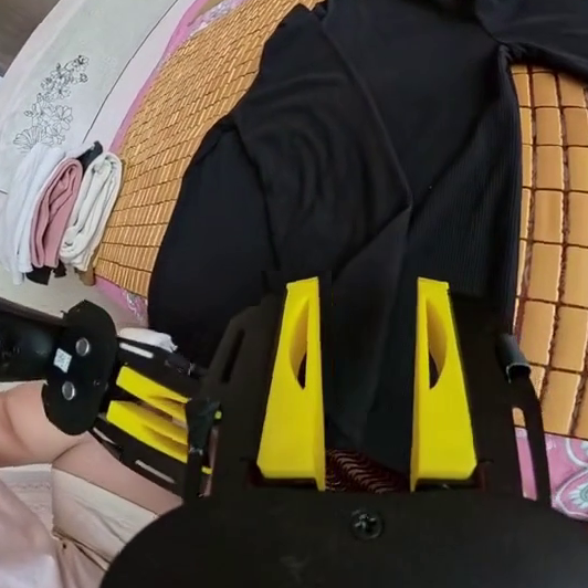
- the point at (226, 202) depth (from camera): 0.350 m
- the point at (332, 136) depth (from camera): 0.271 m
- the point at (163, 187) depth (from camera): 0.506 m
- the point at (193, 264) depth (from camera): 0.366 m
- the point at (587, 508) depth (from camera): 0.111 m
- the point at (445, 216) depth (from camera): 0.190 m
